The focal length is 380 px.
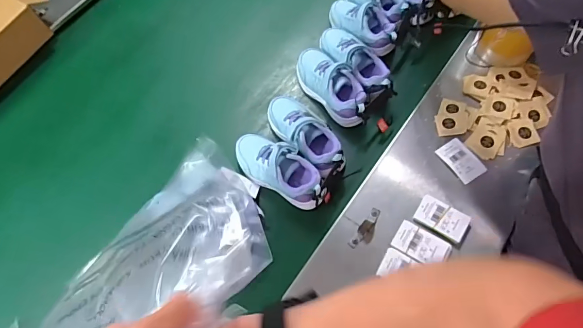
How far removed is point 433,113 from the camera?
0.703 metres

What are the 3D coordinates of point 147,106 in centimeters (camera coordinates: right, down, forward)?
(-28.5, -11.4, 76.0)

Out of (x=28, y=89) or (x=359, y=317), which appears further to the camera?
(x=28, y=89)

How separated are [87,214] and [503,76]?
82.2 cm

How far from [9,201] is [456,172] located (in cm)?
81.6

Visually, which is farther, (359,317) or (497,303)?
(359,317)

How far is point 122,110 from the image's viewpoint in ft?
2.467

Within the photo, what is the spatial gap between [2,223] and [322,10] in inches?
30.00

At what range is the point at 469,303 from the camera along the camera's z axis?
25.2 centimetres

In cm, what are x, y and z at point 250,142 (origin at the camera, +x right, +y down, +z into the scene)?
(-7.3, -3.8, 68.1)

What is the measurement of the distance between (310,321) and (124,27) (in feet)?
2.405

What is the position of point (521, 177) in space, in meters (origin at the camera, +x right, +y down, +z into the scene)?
(0.394, 0.023, 0.656)

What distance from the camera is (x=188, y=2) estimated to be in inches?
33.44

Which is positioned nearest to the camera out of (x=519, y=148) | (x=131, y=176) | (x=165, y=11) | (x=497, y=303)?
(x=497, y=303)

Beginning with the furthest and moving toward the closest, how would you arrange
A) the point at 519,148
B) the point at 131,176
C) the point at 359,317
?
the point at 131,176 > the point at 519,148 > the point at 359,317

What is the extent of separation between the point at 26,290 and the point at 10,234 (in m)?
0.109

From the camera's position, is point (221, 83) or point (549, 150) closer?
point (549, 150)

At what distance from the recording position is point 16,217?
28.14 inches

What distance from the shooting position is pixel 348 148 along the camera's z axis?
722mm

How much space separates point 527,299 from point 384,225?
390 mm

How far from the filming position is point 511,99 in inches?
26.96

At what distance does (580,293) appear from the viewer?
224 mm

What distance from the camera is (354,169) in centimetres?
69.8
